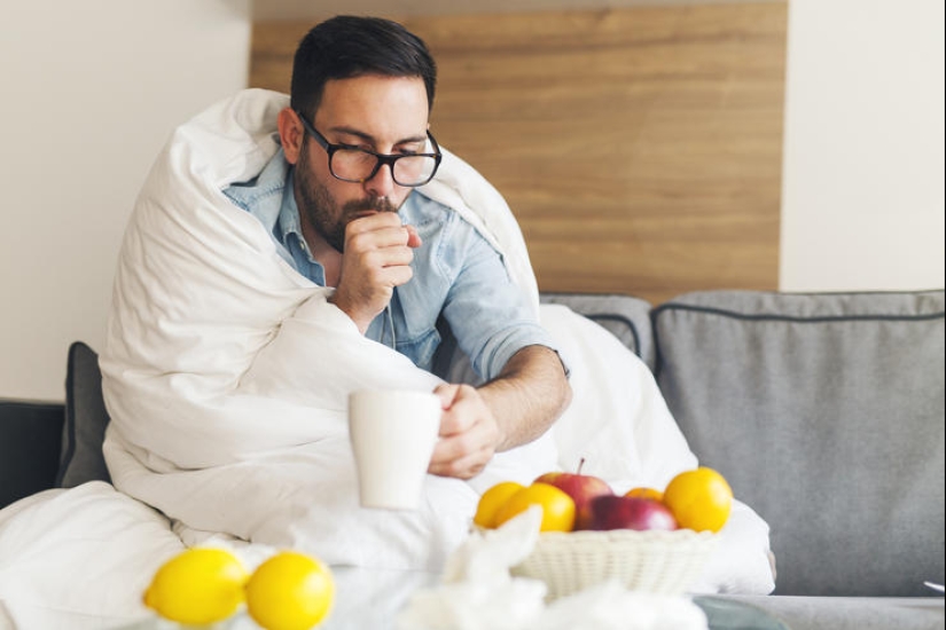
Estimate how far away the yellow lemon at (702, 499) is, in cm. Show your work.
Opposite edges: (663, 498), (733, 498)
Real size ≈ 5.9 cm
Size in the image = 733 - 663 = 70 px
Focal length ≈ 1080 px
Distance from the camera = focal length * real size / size in the image = 1080 * 5.9 / 70 = 91.0 cm
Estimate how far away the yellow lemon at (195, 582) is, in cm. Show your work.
Opposite edges: (143, 594), (244, 594)
Real size ≈ 7.0 cm
Size in the image = 244 - 143 = 101 px
Distance from the camera = focal length * real size / size in the image = 1080 * 7.0 / 101 = 74.9 cm
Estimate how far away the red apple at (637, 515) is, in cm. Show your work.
Opposite edges: (588, 512), (671, 512)
Real size ≈ 6.5 cm
Size in the image = 671 - 588 = 83 px
Distance from the camera = focal length * real size / size in the image = 1080 * 6.5 / 83 = 84.6 cm
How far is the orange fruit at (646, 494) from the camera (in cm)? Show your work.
Opposite edges: (625, 492), (663, 498)
Real size ≈ 3.4 cm
Size in the image = sqrt((663 - 625)^2 + (498 - 492)^2) = 38 px
Distance from the camera = focal length * real size / size in the image = 1080 * 3.4 / 38 = 96.6 cm
